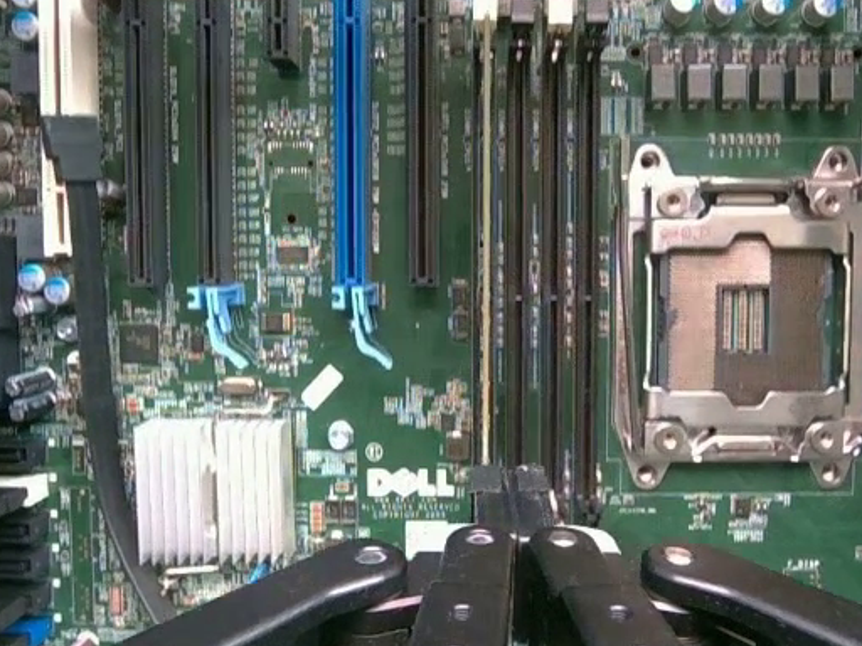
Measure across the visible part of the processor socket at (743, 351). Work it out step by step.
True size ≈ 8.4 cm
Opposite edges: (743, 179), (743, 460)
Size in pixels = 460 − 179 = 281 px
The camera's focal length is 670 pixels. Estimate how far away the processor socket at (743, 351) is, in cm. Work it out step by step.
Distance = focal length × true size / size in pixels = 670 × 8.4 / 281 = 20.0 cm
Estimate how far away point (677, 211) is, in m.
0.19
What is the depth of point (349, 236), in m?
0.20
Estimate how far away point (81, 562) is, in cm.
20.7
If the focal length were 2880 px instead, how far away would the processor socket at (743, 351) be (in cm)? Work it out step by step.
Distance = focal length × true size / size in pixels = 2880 × 8.4 / 281 = 86.1 cm
